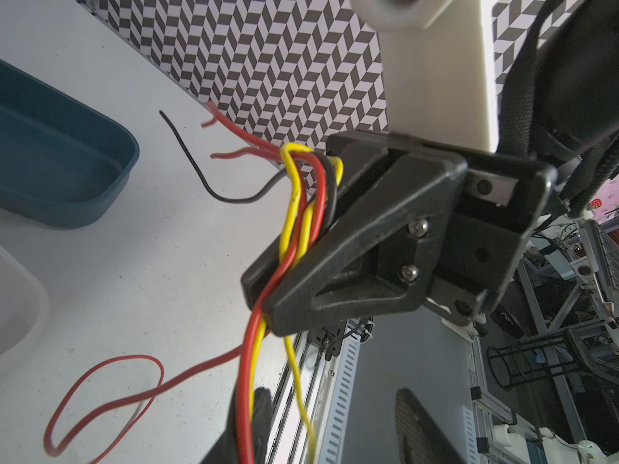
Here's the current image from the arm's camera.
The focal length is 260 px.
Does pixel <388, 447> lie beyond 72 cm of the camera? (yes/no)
No.
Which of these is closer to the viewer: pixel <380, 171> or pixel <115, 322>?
pixel <380, 171>
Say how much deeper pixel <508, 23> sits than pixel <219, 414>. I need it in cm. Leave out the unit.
11.0
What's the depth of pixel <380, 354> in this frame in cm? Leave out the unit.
54.1
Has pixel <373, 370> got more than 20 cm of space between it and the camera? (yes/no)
Yes.
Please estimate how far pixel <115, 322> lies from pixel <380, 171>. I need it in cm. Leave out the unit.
39.8
